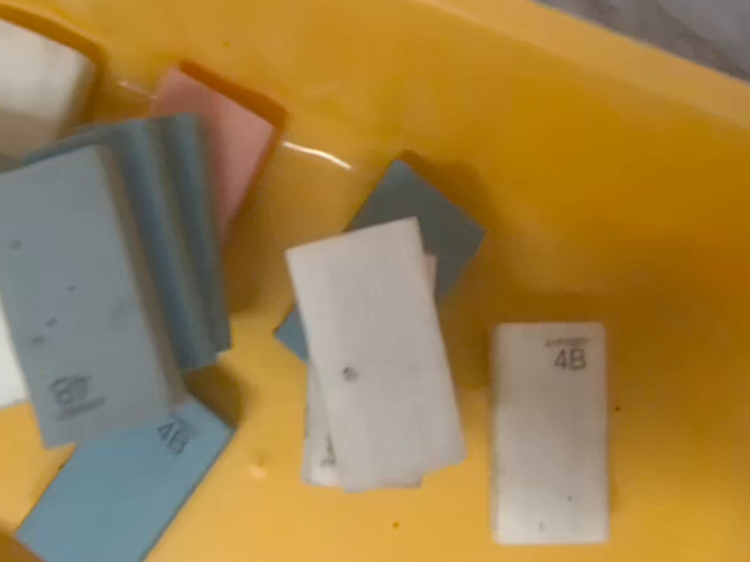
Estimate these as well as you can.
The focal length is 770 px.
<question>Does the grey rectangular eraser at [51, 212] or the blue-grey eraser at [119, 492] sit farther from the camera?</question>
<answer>the blue-grey eraser</answer>
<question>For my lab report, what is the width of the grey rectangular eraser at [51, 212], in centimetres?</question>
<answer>2.5 cm</answer>
